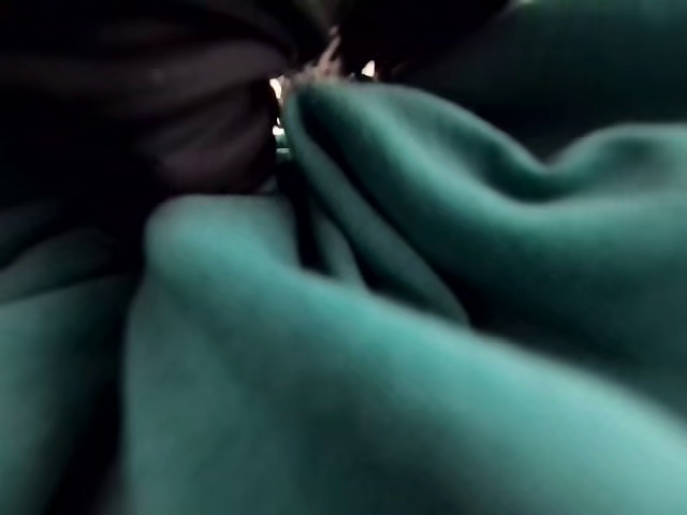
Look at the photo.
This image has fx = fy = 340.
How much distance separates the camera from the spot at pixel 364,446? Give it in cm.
Around 3.6 cm
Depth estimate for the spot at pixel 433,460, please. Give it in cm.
Around 3.3 cm
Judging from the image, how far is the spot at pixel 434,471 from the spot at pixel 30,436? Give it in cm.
Around 5.0 cm
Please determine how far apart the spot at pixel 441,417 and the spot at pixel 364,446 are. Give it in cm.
Around 0.9 cm
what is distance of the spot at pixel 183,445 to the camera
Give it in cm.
Around 4.0 cm
